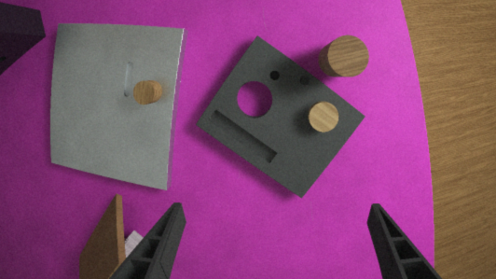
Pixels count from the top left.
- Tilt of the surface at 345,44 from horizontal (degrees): 0
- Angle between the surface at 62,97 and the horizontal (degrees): 0
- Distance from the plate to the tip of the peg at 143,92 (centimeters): 2
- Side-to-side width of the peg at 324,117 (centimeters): 3
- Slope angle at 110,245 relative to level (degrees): 57
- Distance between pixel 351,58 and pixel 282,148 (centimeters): 13
